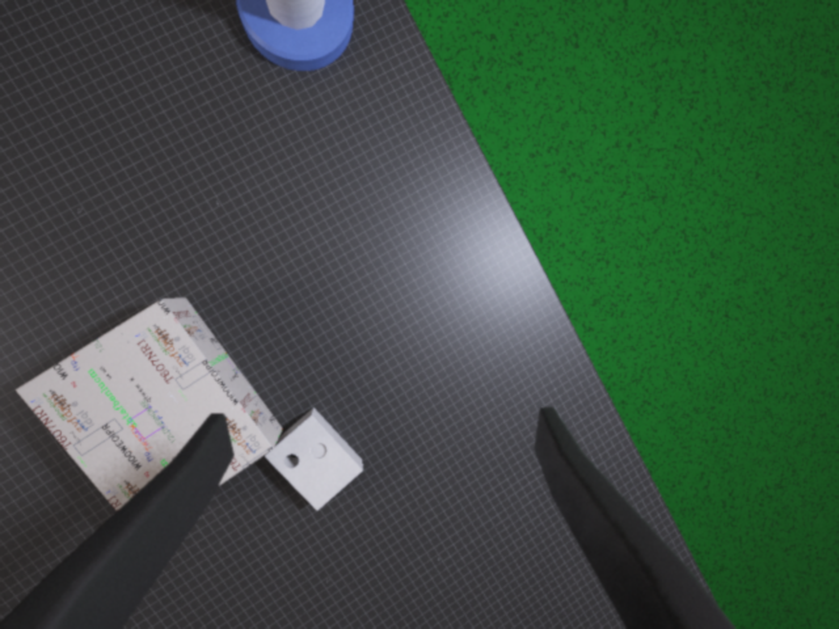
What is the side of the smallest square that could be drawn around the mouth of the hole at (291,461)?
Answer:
Approx. 12 mm
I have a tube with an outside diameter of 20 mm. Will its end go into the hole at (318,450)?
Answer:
Nope
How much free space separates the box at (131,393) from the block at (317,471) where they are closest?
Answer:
Approx. 4 mm
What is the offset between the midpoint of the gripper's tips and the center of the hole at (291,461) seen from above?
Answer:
Approx. 110 mm
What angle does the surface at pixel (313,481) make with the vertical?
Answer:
Approx. 90°
